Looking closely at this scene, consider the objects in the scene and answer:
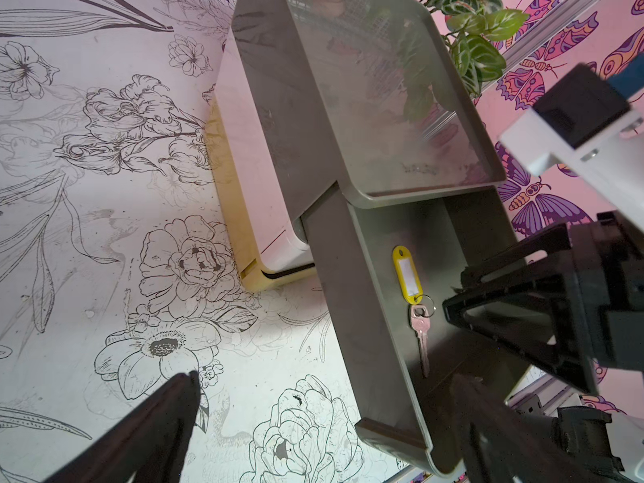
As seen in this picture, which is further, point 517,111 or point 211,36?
point 517,111

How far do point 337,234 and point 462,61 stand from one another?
25.9 cm

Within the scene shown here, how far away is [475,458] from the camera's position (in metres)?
0.09

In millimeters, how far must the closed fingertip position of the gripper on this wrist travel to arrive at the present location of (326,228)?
94

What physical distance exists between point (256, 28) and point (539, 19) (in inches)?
31.79

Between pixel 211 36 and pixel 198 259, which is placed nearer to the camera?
pixel 198 259

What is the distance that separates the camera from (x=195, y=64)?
37.0 cm

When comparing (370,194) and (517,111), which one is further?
(517,111)

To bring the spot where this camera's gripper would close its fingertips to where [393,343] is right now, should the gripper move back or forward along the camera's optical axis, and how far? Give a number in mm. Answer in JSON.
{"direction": "forward", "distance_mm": 45}

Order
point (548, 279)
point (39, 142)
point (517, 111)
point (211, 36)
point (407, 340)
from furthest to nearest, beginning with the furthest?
point (517, 111) > point (211, 36) > point (39, 142) > point (407, 340) > point (548, 279)

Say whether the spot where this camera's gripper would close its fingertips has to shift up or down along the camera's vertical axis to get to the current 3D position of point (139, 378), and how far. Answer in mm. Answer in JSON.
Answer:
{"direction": "down", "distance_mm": 64}

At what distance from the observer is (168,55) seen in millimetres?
355

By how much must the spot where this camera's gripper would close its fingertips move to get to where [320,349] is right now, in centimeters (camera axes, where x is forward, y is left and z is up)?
(23.7, 0.4, -7.5)

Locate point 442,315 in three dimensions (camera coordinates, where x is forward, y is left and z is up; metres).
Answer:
(0.243, -0.108, -0.063)

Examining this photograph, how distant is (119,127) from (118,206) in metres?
0.09

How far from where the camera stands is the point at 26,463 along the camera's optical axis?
198mm

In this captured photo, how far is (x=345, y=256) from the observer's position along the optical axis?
0.16m

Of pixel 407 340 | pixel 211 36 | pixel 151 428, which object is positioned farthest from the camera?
pixel 211 36

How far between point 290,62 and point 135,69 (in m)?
0.28

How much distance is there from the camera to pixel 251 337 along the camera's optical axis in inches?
11.75

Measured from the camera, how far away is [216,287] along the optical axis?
0.30 meters

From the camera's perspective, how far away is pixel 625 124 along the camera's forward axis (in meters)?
0.12

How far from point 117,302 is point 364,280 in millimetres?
234

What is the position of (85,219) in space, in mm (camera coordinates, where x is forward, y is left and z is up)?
(258, 221, 20)

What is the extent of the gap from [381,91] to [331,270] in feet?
0.40

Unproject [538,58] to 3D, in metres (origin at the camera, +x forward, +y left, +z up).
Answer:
(0.659, -0.542, 0.428)

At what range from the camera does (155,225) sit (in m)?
0.29
